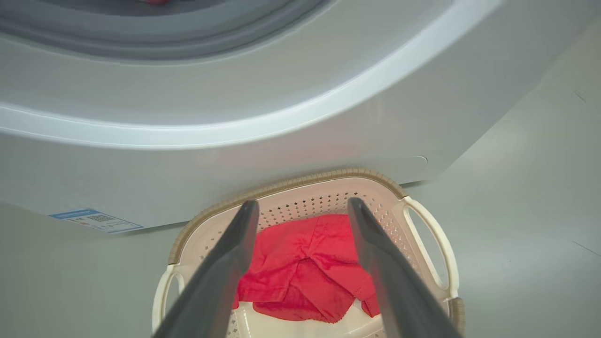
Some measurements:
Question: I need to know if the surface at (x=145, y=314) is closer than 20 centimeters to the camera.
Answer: No.

